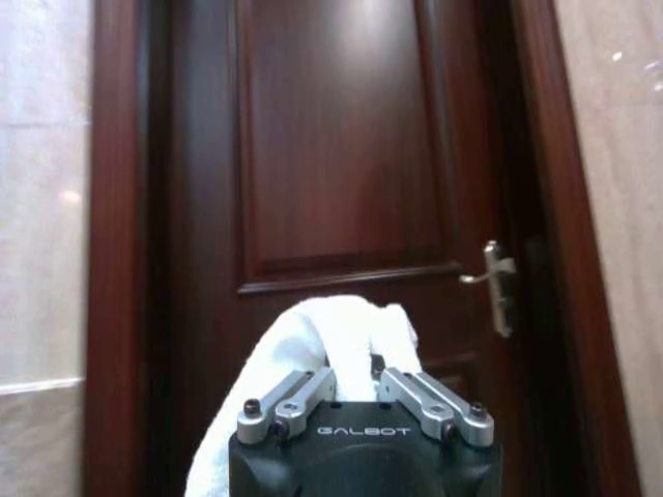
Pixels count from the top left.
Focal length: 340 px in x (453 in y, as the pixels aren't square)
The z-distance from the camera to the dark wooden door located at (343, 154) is 69.6 cm.
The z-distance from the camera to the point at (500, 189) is 71.7 cm.
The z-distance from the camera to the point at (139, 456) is 47.4 cm.
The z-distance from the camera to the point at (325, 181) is 68.5 cm.
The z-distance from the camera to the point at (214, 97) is 69.0 cm.
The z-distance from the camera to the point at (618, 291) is 60.5 cm.
